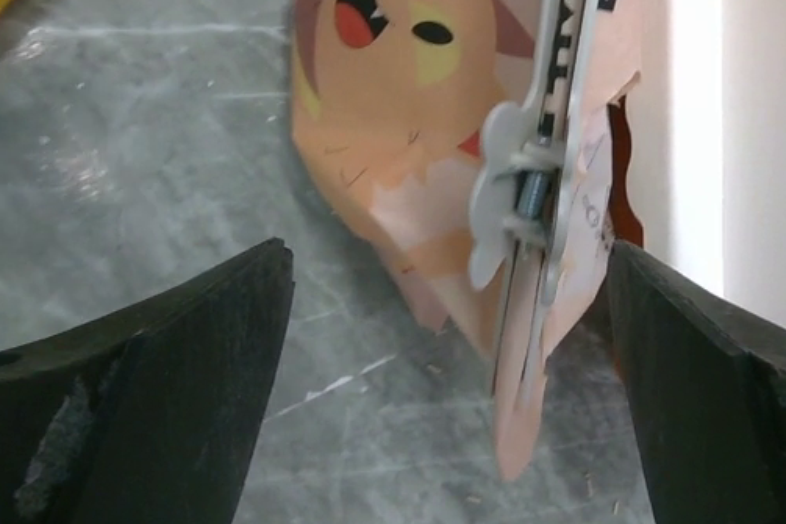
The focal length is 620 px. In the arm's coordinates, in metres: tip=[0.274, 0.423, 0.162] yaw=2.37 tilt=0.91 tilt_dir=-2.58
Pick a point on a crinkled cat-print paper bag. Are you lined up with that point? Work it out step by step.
Crinkled cat-print paper bag: at (396, 74)
Where the gripper would land if lowered straight down: (412, 239)
Gap right in the picture: about -0.004 m
Gap up in the picture: about 0.052 m
Picture right, in the arm's axes = (cos(yaw), sin(yaw)) = (cos(2.37), sin(2.37)) = (-0.717, 0.697)
Picture up, in the arm's axes = (-sin(yaw), cos(yaw)) = (-0.697, -0.717)
Move = gap right * picture right + gap up * picture up = -0.004 * (-0.717, 0.697) + 0.052 * (-0.697, -0.717) = (-0.033, -0.040) m
New position = tip + move = (0.274, 0.423) + (-0.033, -0.040) = (0.241, 0.383) m
Length of the move = sqrt((-0.033)^2 + (-0.040)^2) = 0.052 m
Lined up (within 0.02 m)? 0.052 >= 0.02, so no
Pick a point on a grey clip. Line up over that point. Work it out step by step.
Grey clip: at (503, 139)
Where the gripper would land if lowered straight down: (412, 239)
Gap right in the picture: about 0.010 m
Gap up in the picture: about 0.027 m
Picture right, in the arm's axes = (cos(yaw), sin(yaw)) = (cos(2.37), sin(2.37)) = (-0.717, 0.697)
Picture up, in the arm's axes = (-sin(yaw), cos(yaw)) = (-0.697, -0.717)
Move = gap right * picture right + gap up * picture up = 0.010 * (-0.717, 0.697) + 0.027 * (-0.697, -0.717) = (-0.026, -0.012) m
New position = tip + move = (0.274, 0.423) + (-0.026, -0.012) = (0.248, 0.411) m
Length of the move = sqrt((-0.026)^2 + (-0.012)^2) = 0.029 m
Already lined up (within 0.02 m)? 0.029 >= 0.02, so no
